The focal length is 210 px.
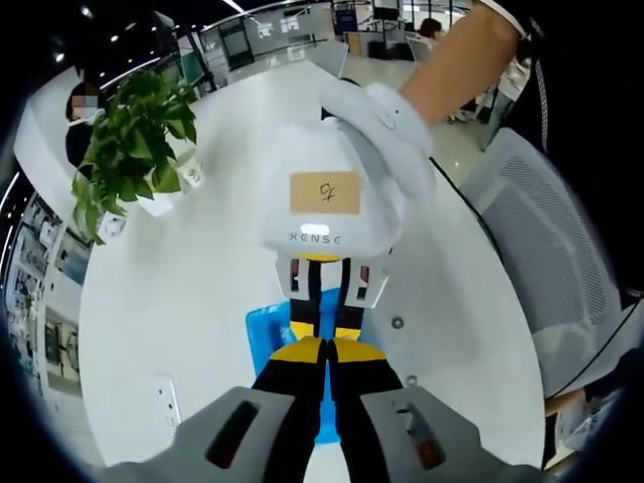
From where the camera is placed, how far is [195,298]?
30.1 centimetres

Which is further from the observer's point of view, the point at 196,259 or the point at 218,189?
the point at 218,189

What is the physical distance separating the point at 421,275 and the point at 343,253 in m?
0.234

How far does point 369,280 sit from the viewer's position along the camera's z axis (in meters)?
0.151

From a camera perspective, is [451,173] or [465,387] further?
[451,173]

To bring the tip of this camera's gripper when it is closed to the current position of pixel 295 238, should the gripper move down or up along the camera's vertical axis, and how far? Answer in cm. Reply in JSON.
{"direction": "up", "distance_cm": 6.0}

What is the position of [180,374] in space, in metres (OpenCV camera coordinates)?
(-0.235, 0.215, 0.233)

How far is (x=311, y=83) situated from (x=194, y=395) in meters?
1.081

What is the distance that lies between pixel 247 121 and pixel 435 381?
825 mm

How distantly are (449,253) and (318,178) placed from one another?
0.926 ft

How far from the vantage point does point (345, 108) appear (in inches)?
2.58

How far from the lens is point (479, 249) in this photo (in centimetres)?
27.4

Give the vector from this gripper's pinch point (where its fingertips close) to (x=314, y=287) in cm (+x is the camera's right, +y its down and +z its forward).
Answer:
(-1.2, -2.3, 5.0)

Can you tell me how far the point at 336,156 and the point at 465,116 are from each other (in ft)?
8.559

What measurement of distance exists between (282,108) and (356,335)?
721 mm

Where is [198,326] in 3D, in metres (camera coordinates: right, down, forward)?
(-0.202, 0.134, 0.275)

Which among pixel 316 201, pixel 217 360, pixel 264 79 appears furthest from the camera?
pixel 264 79

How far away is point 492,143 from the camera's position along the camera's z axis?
0.242 meters

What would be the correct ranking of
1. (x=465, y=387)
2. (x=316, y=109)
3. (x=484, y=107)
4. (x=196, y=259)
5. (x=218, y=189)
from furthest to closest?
1. (x=484, y=107)
2. (x=316, y=109)
3. (x=218, y=189)
4. (x=196, y=259)
5. (x=465, y=387)

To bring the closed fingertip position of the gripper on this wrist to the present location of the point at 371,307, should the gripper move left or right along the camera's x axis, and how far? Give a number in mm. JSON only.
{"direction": "right", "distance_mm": 32}

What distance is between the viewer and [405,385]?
0.662ft

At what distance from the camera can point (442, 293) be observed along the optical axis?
25.4cm

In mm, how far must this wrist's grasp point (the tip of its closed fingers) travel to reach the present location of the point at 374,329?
153

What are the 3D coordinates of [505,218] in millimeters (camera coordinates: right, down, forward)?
(322, -42, 277)

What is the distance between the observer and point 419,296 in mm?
258

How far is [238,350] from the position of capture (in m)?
0.252

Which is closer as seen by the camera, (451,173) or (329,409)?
(329,409)
